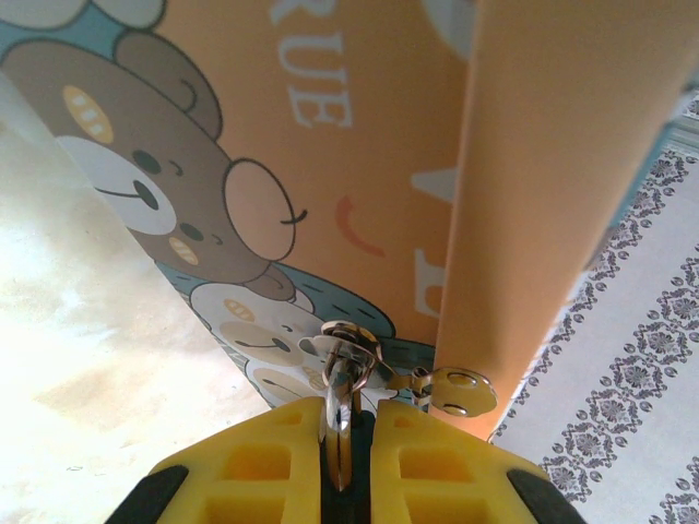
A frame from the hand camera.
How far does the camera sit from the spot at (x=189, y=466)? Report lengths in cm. 6.4
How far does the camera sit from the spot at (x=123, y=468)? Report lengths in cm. 20.0
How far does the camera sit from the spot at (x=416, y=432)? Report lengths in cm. 7.5
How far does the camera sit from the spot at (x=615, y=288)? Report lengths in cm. 64.8
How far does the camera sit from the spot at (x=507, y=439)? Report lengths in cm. 64.7
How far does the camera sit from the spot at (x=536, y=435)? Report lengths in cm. 63.4
